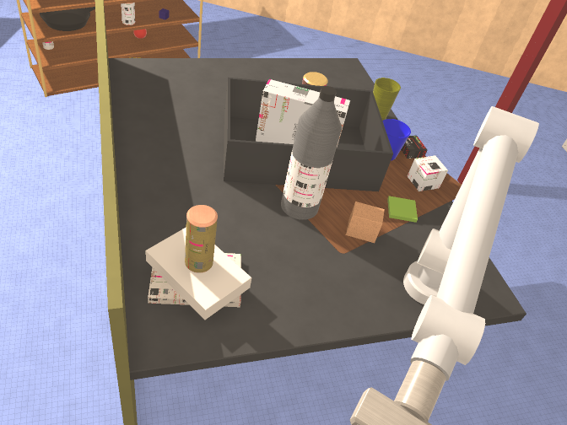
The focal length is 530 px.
- I need to know if the tile at pixel 402,209 is closer than 3m to the camera.
[A] No
[B] Yes
- [B] Yes
- What's the camera depth reading for the spot at pixel 402,369?
[A] 1.03m
[B] 3.61m
[C] 1.93m
- [C] 1.93m
- the depth at the can at pixel 200,238?
[A] 0.45m
[B] 0.22m
[C] 0.92m
- [C] 0.92m
- I need the actual distance from the box at pixel 364,222 to the tile at pixel 402,209, not the on-screen one.
[A] 0.32m
[B] 0.16m
- [B] 0.16m
- Distance of the box at pixel 364,222 from the lens?
[A] 1.15m
[B] 2.39m
[C] 10.40m
[D] 4.99m
- [A] 1.15m
- From the camera's viewpoint, is the spot at pixel 236,155 closer in than the spot at pixel 456,174?
[A] Yes
[B] No
- [A] Yes
- distance camera the spot at pixel 87,354
[A] 3.72m
[B] 7.79m
[C] 16.32m
[D] 1.78m
- [D] 1.78m
- In this picture, how far from the camera is the spot at pixel 348,145?
[A] 2.00m
[B] 1.42m
[C] 2.83m
- [B] 1.42m
